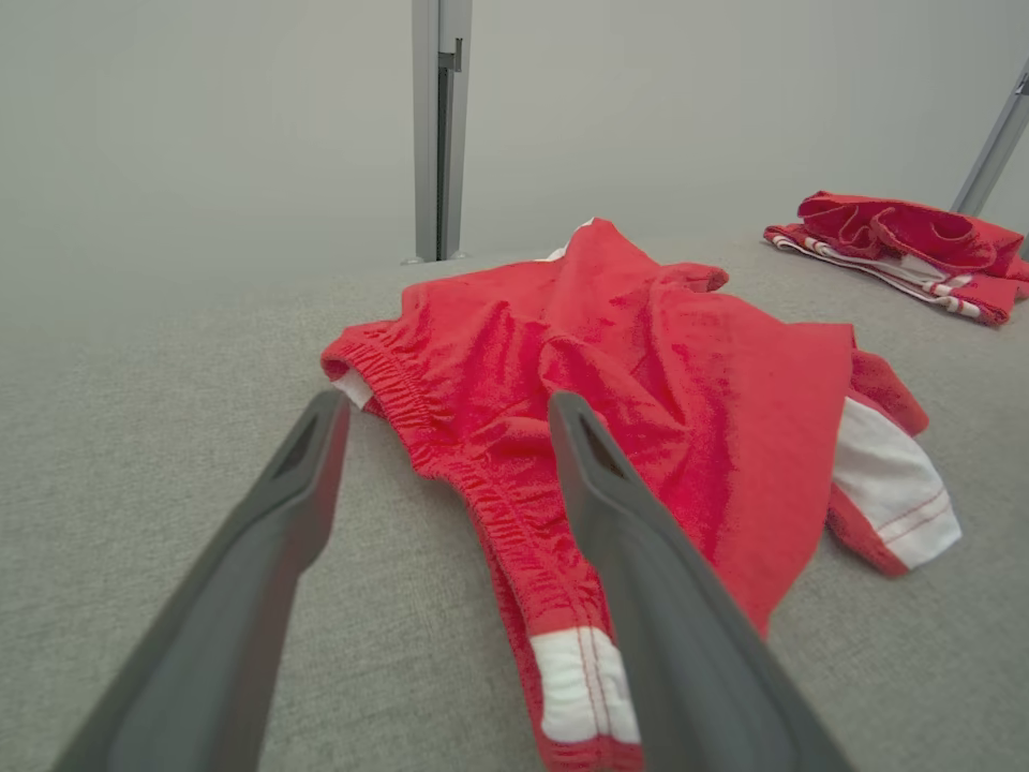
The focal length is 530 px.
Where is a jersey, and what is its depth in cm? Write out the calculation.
Location: (906, 241)
Opposite edges: (898, 288), (928, 207)
Size in the image = sqrt((928 - 898)^2 + (288 - 207)^2) = 86 px
Physical size ≈ 6.2 cm
Distance from the camera = focal length * physical size / size in the image = 530 * 6.2 / 86 = 38.2 cm
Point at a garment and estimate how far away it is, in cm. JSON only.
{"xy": [692, 374], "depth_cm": 21.4}
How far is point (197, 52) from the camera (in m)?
0.531
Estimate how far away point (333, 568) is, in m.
0.188
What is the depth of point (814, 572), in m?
0.195
